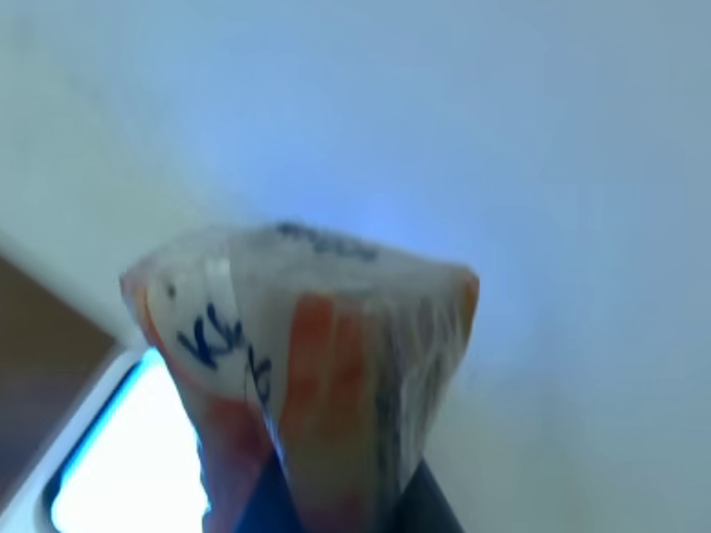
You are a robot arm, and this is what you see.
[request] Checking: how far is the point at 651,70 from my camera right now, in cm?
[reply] 18.7 cm.
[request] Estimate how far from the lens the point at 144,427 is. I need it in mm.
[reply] 243 mm.
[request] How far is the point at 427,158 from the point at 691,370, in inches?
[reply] 5.2 in.
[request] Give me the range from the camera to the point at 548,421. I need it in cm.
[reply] 27.5 cm.
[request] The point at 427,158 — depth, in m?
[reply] 0.225 m.
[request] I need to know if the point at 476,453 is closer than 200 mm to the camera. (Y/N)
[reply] N.
